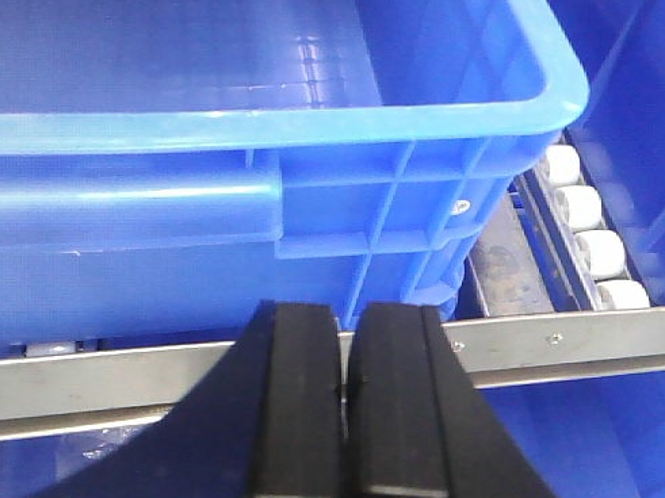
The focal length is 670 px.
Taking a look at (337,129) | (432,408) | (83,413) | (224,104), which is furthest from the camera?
(224,104)

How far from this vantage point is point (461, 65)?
307mm

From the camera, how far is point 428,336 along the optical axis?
0.350 feet

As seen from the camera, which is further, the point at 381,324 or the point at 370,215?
the point at 370,215

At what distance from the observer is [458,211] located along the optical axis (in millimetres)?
266

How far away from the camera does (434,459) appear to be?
0.270 feet

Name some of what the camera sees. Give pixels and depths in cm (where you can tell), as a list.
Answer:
- blue bin [234, 110]
- steel rail [614, 337]: 38.3 cm

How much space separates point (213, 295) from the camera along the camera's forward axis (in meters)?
0.29

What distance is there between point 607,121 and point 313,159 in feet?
0.86

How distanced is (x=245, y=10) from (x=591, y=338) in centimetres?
31.6

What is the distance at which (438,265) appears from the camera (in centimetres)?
30.9

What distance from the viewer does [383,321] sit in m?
0.11

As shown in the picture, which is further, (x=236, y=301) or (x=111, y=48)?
(x=111, y=48)

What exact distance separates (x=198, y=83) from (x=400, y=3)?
0.454ft

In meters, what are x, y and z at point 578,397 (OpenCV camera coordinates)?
(0.312, 0.187, 0.868)

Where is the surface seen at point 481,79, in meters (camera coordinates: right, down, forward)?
(0.064, -0.073, 0.285)

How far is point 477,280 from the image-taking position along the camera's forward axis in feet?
1.17

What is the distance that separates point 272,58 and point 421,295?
0.21m
